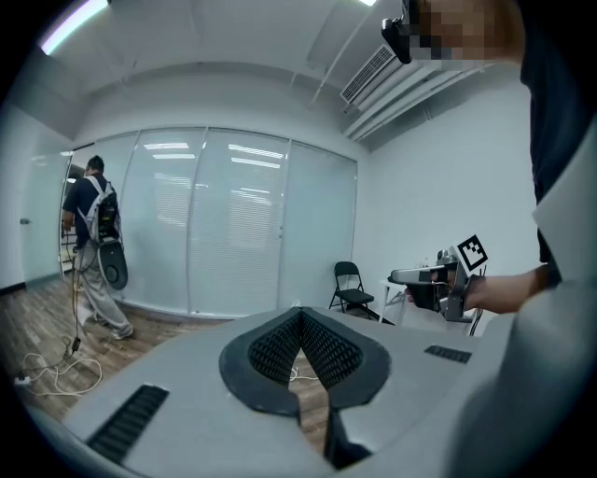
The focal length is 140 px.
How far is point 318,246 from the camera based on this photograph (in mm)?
1932

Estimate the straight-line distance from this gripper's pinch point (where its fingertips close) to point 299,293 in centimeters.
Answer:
189.8

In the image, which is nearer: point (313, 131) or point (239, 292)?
point (239, 292)

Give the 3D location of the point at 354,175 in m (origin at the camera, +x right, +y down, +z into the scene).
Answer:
(0.905, -1.024, 2.107)

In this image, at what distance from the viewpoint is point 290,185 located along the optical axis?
178.2cm

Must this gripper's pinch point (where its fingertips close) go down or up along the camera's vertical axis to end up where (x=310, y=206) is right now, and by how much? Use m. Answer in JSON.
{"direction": "up", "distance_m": 0.483}

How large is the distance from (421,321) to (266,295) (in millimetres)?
1890

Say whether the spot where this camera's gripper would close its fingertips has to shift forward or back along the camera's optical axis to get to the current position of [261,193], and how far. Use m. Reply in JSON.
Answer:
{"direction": "forward", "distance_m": 1.555}

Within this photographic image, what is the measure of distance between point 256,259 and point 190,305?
106.0 centimetres

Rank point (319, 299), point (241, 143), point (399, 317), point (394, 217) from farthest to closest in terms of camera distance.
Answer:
1. point (319, 299)
2. point (394, 217)
3. point (241, 143)
4. point (399, 317)

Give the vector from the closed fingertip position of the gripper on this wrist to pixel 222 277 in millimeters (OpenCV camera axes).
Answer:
(-939, 422, 1434)

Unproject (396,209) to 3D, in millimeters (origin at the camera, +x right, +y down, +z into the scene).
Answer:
(1315, -391, 1665)

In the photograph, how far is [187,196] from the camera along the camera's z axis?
138.2cm

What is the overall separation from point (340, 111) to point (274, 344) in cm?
315.8

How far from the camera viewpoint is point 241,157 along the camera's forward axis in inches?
61.54

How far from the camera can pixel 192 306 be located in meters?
1.420

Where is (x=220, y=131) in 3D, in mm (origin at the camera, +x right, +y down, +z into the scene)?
(-1046, -1423, 1451)

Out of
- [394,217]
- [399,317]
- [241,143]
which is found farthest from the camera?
[394,217]

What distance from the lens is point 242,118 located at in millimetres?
1515

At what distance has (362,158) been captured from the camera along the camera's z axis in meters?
2.136

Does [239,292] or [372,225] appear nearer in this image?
[239,292]

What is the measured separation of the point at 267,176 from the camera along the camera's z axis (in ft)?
5.511

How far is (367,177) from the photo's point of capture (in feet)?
7.116

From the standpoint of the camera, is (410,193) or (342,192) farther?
(342,192)

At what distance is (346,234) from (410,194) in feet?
3.446

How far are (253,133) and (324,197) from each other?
133.4 centimetres

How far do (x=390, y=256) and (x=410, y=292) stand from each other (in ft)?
5.766
